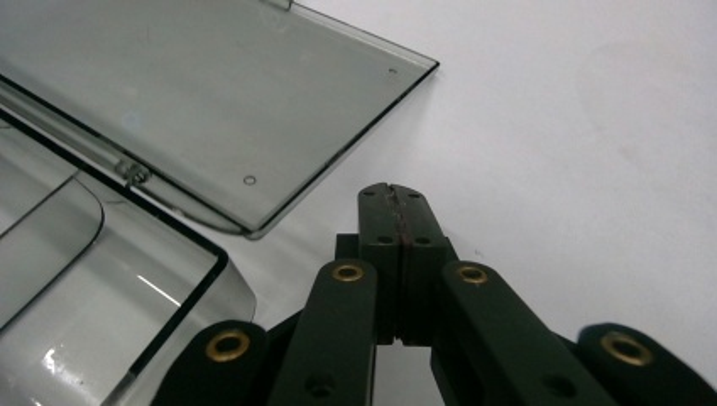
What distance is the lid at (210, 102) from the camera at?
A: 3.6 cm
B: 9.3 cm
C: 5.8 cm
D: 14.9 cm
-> D
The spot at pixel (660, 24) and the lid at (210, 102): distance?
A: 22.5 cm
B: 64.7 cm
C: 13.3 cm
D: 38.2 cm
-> A
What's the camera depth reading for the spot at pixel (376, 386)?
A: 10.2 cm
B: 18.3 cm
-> A
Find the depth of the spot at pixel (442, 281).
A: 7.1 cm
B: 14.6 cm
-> A
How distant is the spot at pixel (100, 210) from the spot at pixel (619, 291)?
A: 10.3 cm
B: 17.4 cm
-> B
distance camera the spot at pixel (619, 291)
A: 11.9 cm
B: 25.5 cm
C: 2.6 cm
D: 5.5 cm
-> A
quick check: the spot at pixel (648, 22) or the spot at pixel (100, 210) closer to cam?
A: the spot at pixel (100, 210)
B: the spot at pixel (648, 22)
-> A
